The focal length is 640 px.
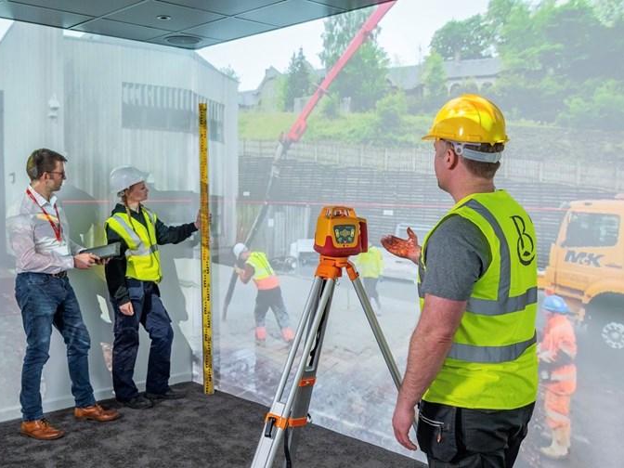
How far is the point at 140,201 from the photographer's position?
401 centimetres

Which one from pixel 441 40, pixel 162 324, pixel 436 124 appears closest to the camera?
pixel 436 124

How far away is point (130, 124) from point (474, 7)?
2287 millimetres

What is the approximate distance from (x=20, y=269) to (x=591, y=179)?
9.26ft

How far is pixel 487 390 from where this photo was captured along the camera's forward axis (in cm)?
156

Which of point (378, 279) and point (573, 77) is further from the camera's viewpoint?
point (378, 279)

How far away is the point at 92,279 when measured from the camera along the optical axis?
4019mm

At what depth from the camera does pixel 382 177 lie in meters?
3.36

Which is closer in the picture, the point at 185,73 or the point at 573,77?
the point at 573,77

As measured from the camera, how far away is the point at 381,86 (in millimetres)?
3305

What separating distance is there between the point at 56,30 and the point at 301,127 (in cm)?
157

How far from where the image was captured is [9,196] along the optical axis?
3.62m

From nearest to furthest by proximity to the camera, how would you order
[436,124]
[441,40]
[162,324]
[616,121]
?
[436,124], [616,121], [441,40], [162,324]

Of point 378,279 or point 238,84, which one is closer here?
point 378,279

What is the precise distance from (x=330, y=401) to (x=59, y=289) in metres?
1.65

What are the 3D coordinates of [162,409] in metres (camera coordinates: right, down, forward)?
(-0.93, 1.10, 3.93)

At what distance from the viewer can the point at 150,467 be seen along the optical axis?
3.11m

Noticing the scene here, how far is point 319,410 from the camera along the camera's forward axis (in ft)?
12.1

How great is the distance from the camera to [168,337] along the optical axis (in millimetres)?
4107

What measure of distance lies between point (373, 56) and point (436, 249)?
6.72ft

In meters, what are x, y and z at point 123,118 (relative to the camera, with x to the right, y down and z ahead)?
(-1.23, -0.75, 4.09)

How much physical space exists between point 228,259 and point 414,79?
1.82 metres

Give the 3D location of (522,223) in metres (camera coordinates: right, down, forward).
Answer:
(0.52, -0.03, 1.62)
